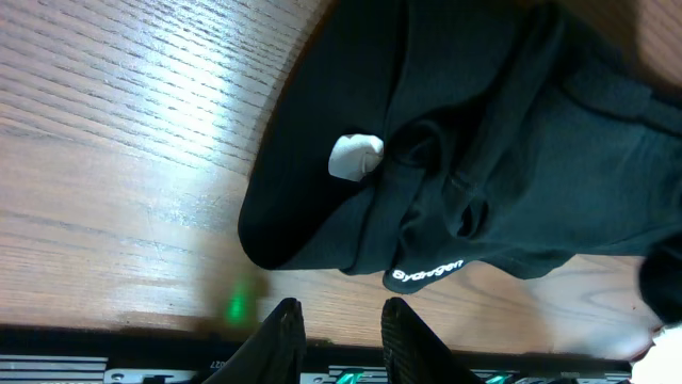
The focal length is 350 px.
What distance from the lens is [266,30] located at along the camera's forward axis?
0.139 meters

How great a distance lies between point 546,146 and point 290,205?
132 mm

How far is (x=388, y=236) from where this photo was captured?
190 mm

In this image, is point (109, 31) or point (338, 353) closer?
point (109, 31)

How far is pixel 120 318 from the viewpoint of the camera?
10.83 inches

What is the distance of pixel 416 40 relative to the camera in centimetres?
13.9

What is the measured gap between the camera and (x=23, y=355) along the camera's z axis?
0.258 meters

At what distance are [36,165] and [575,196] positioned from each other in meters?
0.276

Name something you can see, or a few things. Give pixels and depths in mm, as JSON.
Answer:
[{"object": "small green glow", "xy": [237, 310], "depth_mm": 293}]

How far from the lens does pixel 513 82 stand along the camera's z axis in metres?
0.153

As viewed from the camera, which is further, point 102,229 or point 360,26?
point 102,229

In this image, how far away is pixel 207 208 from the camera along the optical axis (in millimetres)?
204

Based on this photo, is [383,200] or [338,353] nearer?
[383,200]

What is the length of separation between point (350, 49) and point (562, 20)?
0.092 metres

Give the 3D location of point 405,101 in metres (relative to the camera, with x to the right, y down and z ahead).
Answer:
(0.028, -0.041, 0.155)

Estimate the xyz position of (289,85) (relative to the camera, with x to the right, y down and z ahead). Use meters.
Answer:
(-0.024, -0.048, 0.156)

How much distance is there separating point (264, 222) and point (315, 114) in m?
0.072

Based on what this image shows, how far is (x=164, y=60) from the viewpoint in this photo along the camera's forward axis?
0.464 feet
